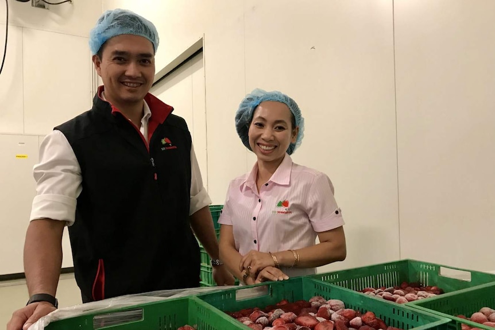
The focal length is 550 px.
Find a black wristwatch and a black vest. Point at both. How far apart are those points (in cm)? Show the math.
Black wristwatch: at (43, 299), depth: about 138.1 cm
Black vest: at (131, 204), depth: about 165.7 cm
Offset in the image plane: about 27.2 cm
Depth offset = 165.7 - 138.1 = 27.6 cm
Distance = sqrt(offset in the image plane^2 + depth offset^2) = sqrt(27.2^2 + 27.6^2) = 38.8 cm
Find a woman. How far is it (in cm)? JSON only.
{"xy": [277, 199], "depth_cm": 175.1}
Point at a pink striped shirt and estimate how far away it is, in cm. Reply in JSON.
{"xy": [281, 210], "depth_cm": 173.3}
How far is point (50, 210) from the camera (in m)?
1.500
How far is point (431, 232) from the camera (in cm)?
205.2
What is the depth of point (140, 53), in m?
1.694
